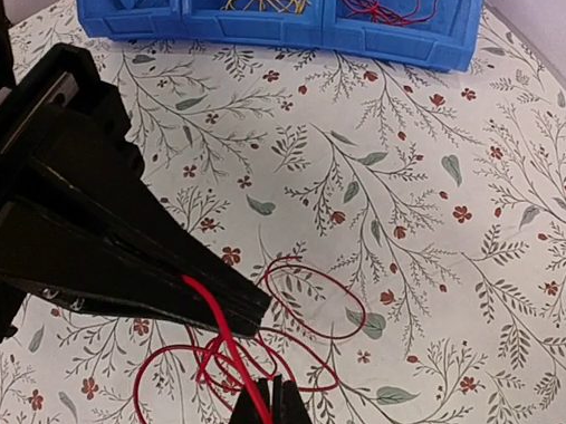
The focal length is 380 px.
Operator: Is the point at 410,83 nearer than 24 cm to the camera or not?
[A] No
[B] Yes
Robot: A
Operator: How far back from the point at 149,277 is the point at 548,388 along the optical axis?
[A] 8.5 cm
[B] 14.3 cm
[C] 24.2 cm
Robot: B
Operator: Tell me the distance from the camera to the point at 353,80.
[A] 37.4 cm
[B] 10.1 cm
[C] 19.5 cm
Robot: A
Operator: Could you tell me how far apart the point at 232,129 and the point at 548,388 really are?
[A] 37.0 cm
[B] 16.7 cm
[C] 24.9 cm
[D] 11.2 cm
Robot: A
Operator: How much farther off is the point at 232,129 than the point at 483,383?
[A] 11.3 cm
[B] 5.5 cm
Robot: A
